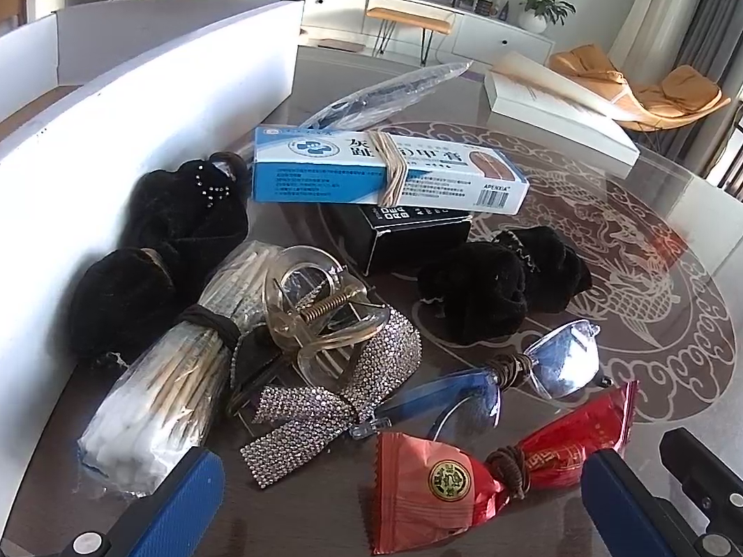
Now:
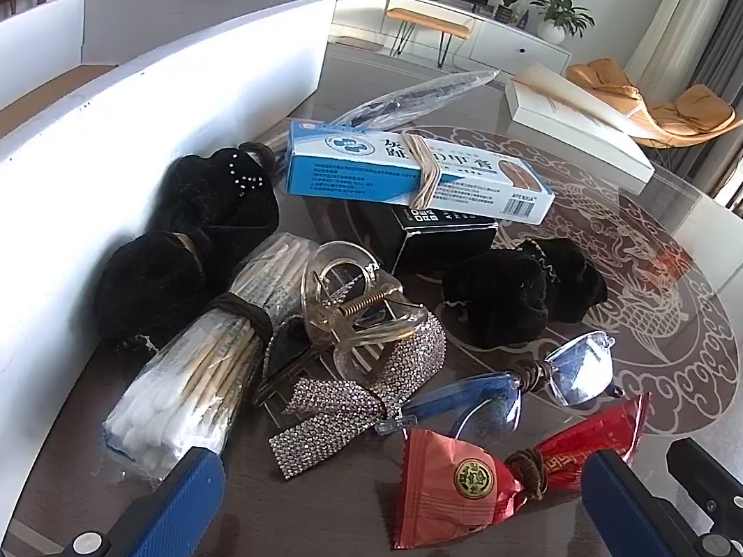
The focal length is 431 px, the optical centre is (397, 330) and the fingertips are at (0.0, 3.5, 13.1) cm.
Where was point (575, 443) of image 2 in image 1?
[559, 437]
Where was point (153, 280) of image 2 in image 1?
[120, 297]
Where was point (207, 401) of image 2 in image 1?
[176, 415]
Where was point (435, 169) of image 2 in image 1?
[401, 165]
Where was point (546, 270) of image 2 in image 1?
[524, 261]
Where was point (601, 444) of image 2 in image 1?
[587, 437]
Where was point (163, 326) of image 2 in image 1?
[132, 342]
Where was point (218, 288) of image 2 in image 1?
[187, 300]
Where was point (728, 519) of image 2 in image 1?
[725, 517]
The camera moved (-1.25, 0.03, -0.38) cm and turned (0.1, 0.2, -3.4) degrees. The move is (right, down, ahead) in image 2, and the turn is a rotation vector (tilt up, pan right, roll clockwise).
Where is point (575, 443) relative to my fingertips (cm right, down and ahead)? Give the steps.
In image 1: (559, 437)
Lens distortion: too large to triangulate
Depth by eye ≈ 16.4 cm
Right of the camera ≈ 7.4 cm
Down from the camera ≈ 4.7 cm
From the fingertips = (right, down, depth) - fingertips = (7.4, 4.7, 16.4) - (0.0, 3.5, 13.1) = (7.4, 1.2, 3.3) cm
Between the fingers? no
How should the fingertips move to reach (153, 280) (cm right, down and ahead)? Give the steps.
In image 1: (120, 297)
Lens distortion: too large to triangulate
Depth by eye ≈ 14.0 cm
Right of the camera ≈ -9.0 cm
Down from the camera ≈ -1.8 cm
From the fingertips = (right, down, depth) - fingertips = (-9.0, -1.8, 14.0) - (0.0, 3.5, 13.1) = (-9.0, -5.3, 0.9) cm
Between the fingers? no
